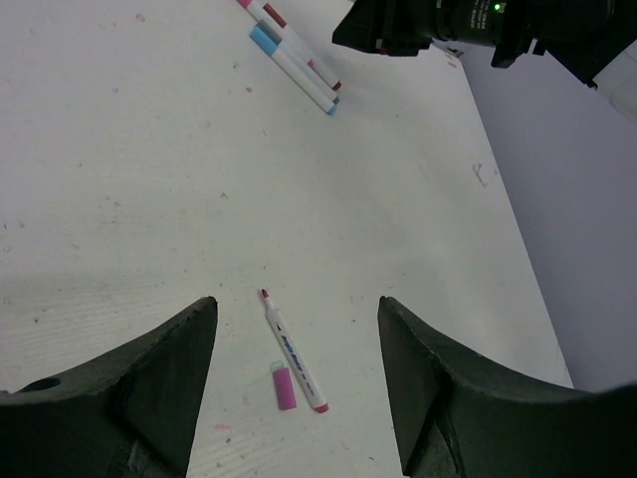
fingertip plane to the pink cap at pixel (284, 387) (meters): 0.036
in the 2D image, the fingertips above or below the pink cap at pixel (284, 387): above
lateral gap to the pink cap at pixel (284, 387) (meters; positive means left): 0.023
